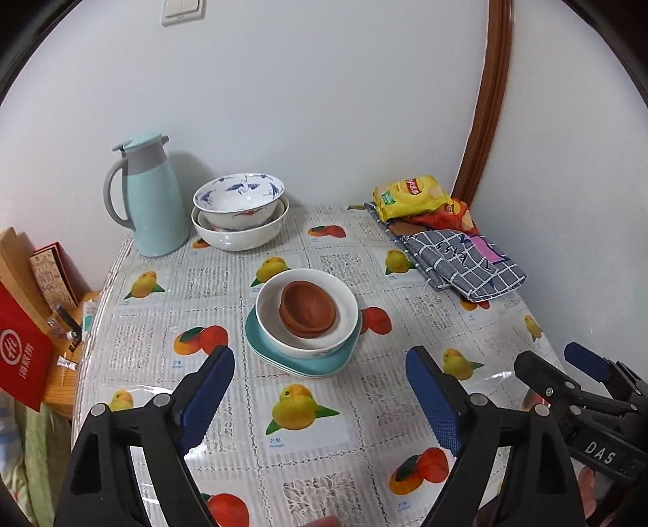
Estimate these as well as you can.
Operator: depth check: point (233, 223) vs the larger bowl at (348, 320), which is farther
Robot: Point (233, 223).
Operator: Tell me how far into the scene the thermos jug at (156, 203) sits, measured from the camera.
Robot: 36.8 cm.
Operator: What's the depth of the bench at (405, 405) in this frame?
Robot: 28.0 cm.
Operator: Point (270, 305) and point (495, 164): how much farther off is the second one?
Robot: 25.4 cm.
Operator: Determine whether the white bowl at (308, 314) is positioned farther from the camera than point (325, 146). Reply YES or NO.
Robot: NO.
